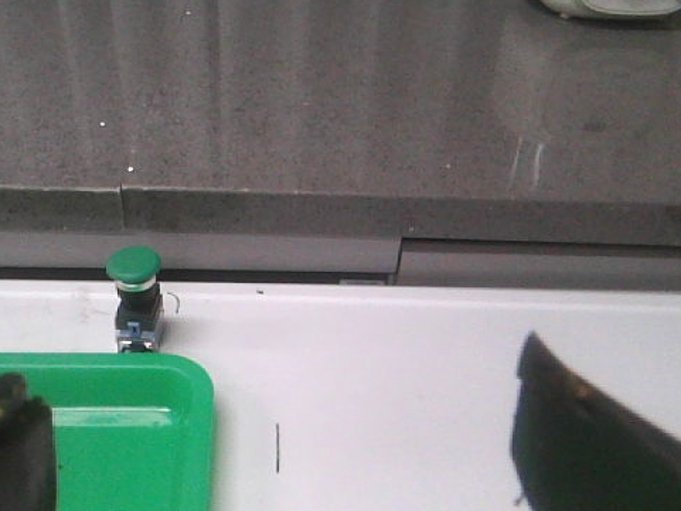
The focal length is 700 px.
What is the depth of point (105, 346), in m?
0.526
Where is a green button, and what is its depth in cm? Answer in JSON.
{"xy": [133, 263], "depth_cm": 49.0}
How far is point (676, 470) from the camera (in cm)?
7.9
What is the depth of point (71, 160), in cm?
56.9
